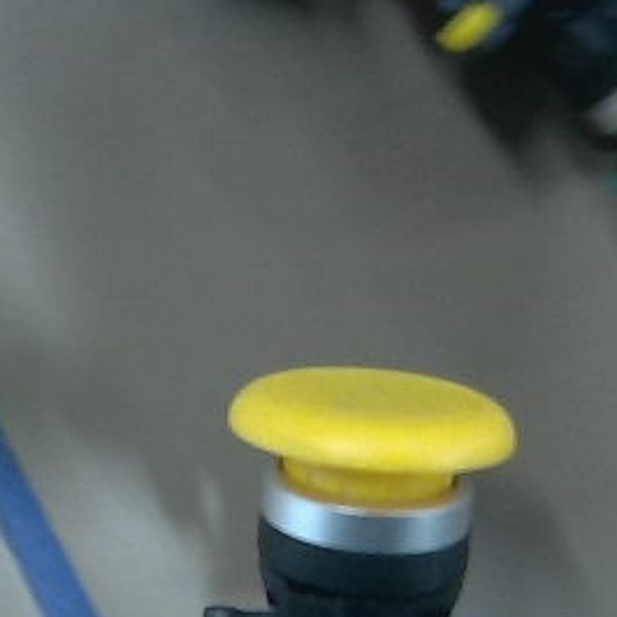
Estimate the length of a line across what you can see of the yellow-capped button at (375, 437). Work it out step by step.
Physical span ≈ 3.9 cm
Edge pixels: (231, 425), (510, 450)
Span in the image = √((510 − 231)² + (450 − 425)²) = 280 px
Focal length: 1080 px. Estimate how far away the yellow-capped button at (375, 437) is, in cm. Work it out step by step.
Depth = focal length × physical span / span in the image = 1080 × 3.9 / 280 = 15.0 cm
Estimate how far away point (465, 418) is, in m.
0.150
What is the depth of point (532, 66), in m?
0.192
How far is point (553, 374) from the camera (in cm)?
20.3
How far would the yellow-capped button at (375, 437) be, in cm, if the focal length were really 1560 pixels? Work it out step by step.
Depth = focal length × physical span / span in the image = 1560 × 3.9 / 280 = 21.7 cm
